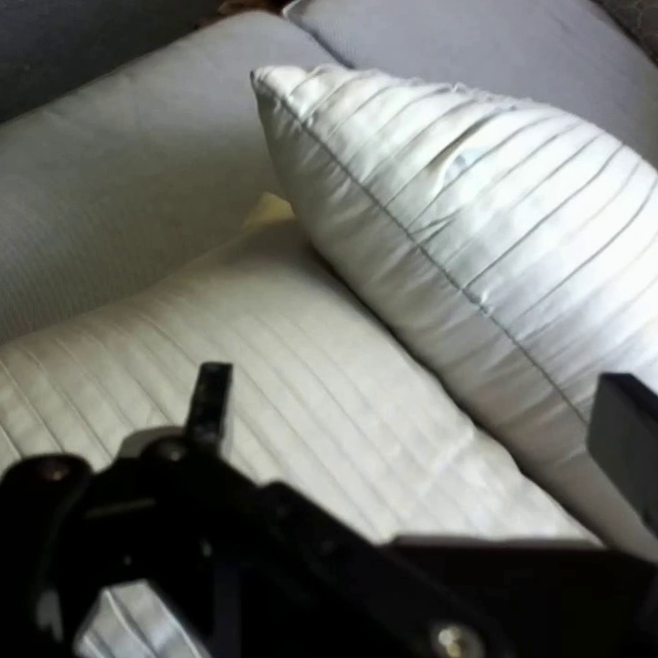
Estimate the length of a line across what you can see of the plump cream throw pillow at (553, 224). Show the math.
Physical size ~ 14.3 cm
Endpoints: (415, 354), (633, 150)
Size in pixels = sqrt((633 - 415)**2 + (354 - 150)**2) = 299 px
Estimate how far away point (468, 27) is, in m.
0.866
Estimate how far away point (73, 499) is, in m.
0.101
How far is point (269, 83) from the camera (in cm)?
27.9
